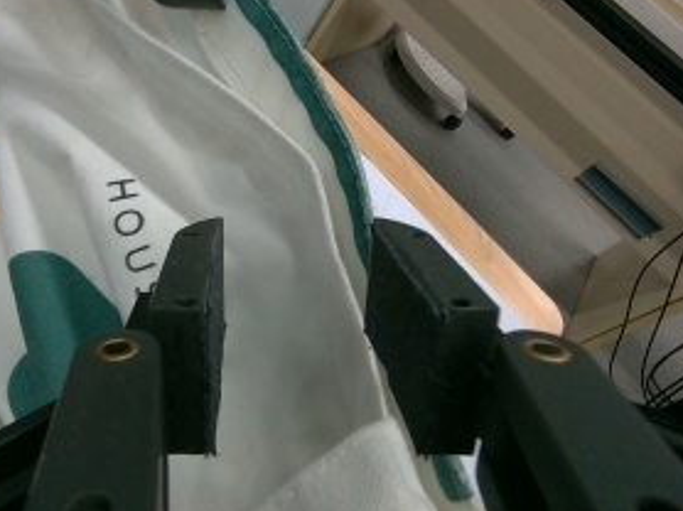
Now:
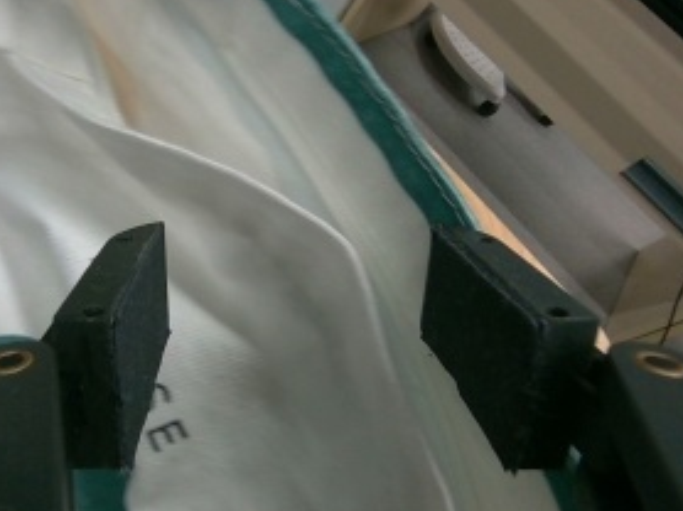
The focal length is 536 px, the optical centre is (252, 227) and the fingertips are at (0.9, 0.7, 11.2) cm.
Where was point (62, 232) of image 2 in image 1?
[82, 162]
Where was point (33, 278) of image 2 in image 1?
[58, 206]
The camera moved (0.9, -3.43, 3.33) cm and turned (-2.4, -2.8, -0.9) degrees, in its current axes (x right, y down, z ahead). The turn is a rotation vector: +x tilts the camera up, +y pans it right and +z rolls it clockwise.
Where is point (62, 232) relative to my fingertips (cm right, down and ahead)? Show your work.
In image 1: (82, 162)
Lens distortion: small
Corrected for the turn = (82, 162) rotated by (2.4, 2.8, 0.9) degrees = (111, 138)
Disparity in y = 138 - 232 = -94 px
Pixels from centre = 138 - 227 = -89 px
Depth = (focal length * move down - pixels from centre * move ahead) / disparity = (536 * (-3.43) - (-89) * 3.33) / (-94) = (-1838.48 - (-296.37)) / (-94) = -1542.11 / (-94) = 16.4 cm
Right of the camera = (x - centre x) * depth / focal length = (62 - 252) * 16.4 / 536 = -5.8 cm
Down from the camera = (y - centre y) * depth / focal length = (232 - 227) * 16.4 / 536 = 0.2 cm
From the fingertips = (right, down, depth) - fingertips = (-5.8, 0.2, 16.4) - (0.9, 0.7, 11.2) = (-6.7, -0.5, 5.2) cm
Between the fingers? no
